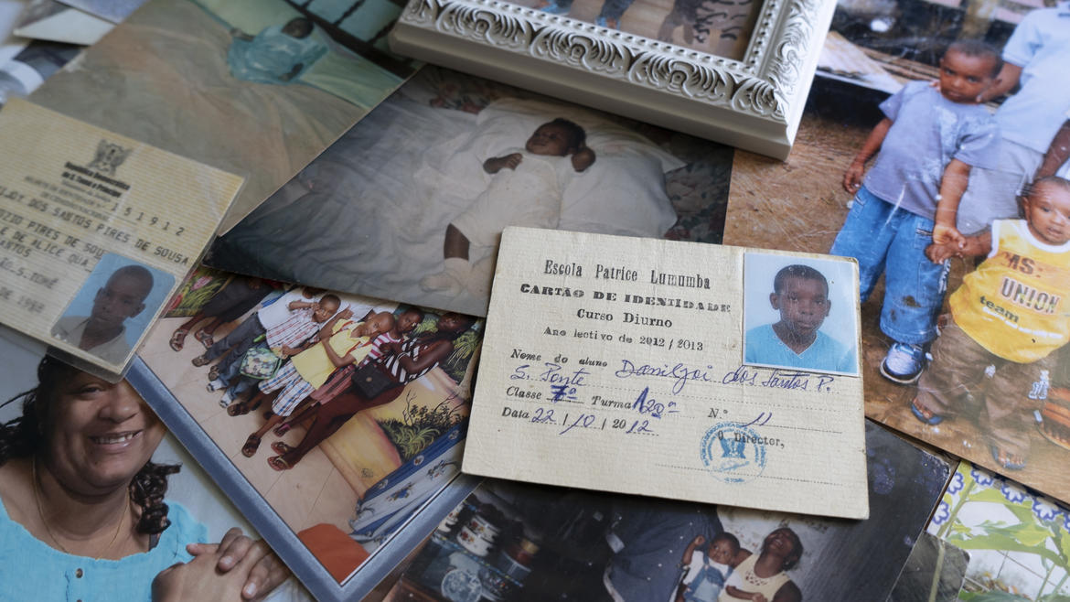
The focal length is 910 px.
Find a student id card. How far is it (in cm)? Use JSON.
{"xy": [673, 371], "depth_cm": 24.4}
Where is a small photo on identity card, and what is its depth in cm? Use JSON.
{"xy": [113, 307], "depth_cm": 25.8}
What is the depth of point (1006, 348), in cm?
24.8
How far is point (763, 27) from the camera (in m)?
0.28
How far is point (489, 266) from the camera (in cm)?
26.2
